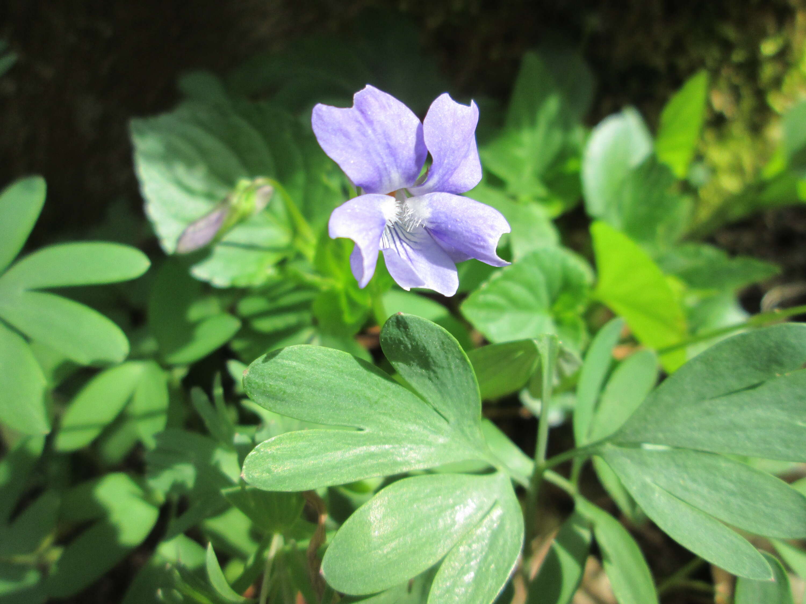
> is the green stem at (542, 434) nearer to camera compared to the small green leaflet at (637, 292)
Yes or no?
Yes
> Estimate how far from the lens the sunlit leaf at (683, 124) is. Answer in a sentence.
It's 0.12 meters away.
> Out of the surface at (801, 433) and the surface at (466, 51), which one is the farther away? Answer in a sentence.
The more distant is the surface at (466, 51).
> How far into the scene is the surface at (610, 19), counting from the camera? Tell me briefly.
0.13 meters from the camera.
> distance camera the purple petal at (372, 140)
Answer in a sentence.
That's 0.07 meters.
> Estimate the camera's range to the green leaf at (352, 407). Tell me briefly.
About 0.07 meters.
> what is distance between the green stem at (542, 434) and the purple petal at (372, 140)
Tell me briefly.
About 0.04 meters apart.
